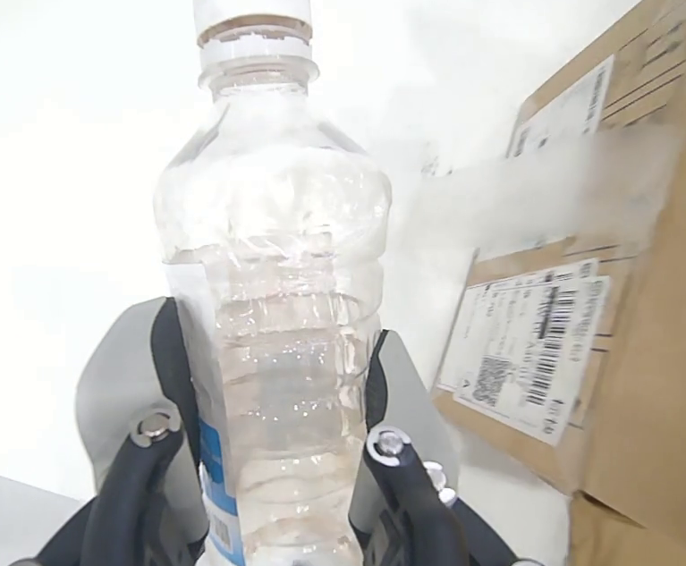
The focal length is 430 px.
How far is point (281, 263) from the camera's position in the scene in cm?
10.2

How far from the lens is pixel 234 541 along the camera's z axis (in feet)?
0.369

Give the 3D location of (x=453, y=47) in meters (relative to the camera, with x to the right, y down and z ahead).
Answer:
(0.078, -0.168, 0.338)

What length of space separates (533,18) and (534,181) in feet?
0.497

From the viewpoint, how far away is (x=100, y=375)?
0.091 m

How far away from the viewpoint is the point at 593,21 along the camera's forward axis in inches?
14.00

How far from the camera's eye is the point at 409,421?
9.9 centimetres

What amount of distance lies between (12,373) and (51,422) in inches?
1.81

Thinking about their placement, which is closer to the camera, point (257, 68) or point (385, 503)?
point (385, 503)

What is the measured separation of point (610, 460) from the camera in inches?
6.39

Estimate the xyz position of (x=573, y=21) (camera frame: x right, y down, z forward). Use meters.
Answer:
(0.169, -0.192, 0.353)

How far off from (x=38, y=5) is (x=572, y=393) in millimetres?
411

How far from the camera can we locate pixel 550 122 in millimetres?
293

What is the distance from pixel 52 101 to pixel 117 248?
0.114 meters

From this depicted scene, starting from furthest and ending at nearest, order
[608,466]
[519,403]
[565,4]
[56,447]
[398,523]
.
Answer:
[565,4]
[56,447]
[519,403]
[608,466]
[398,523]

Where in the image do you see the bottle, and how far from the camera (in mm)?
(277, 242), 101 mm

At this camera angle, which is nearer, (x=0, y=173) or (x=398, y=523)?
(x=398, y=523)

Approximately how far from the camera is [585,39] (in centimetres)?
35.4
